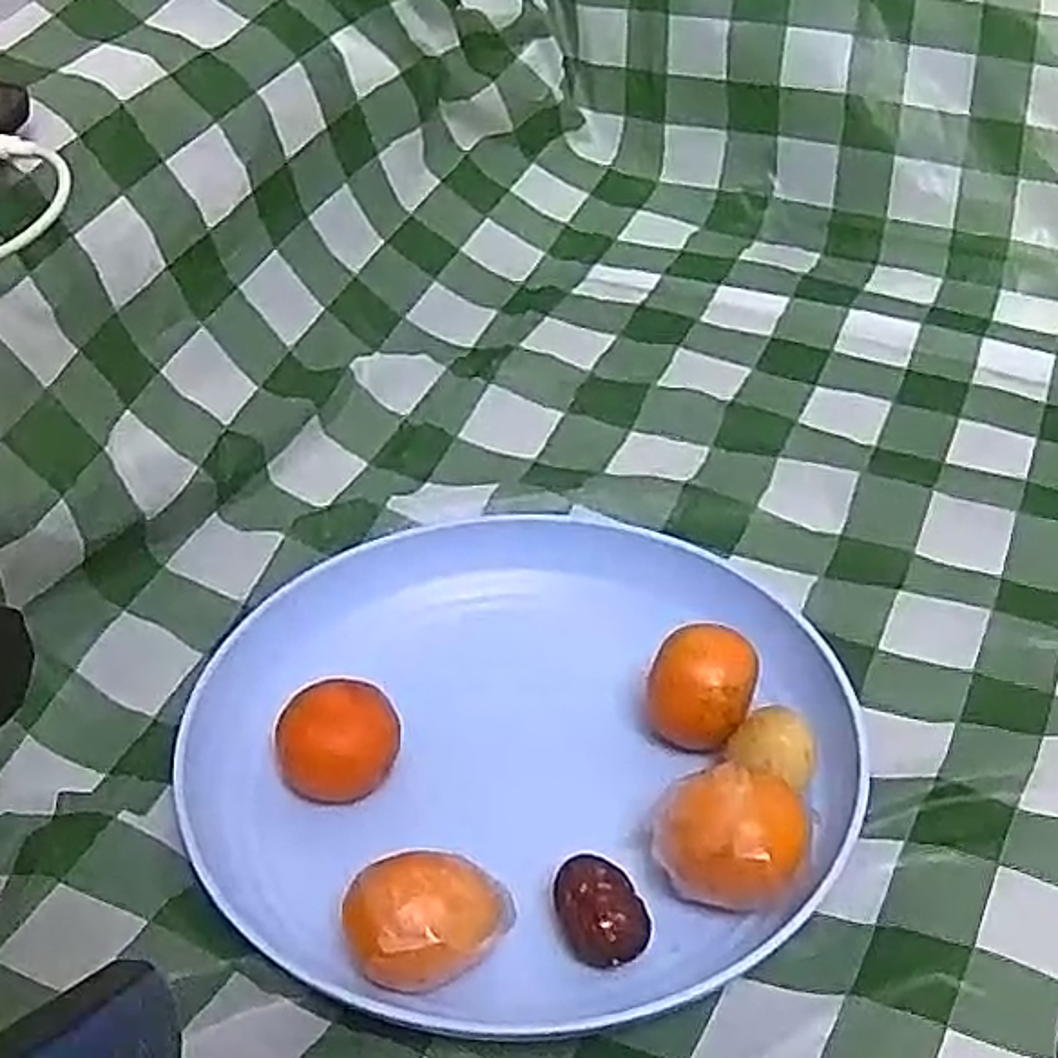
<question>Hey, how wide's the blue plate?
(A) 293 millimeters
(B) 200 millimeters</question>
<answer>(B)</answer>
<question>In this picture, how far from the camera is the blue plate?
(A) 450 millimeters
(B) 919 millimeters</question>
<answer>(A)</answer>
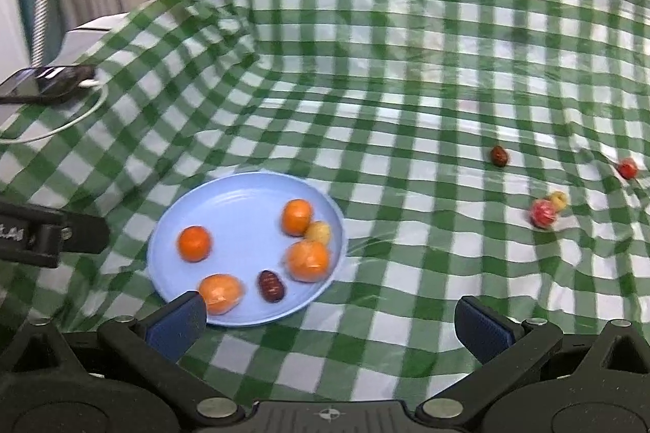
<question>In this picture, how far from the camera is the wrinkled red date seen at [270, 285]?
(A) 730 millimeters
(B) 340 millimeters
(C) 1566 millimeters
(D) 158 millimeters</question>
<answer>(B)</answer>
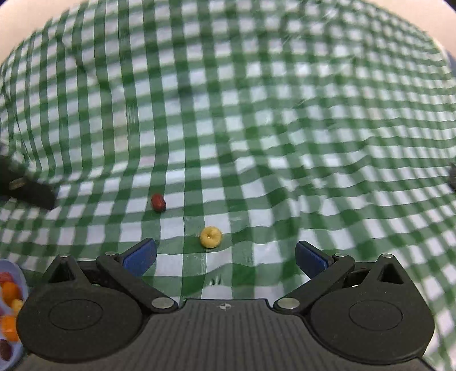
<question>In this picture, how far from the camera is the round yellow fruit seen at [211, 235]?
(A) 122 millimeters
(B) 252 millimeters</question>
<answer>(B)</answer>
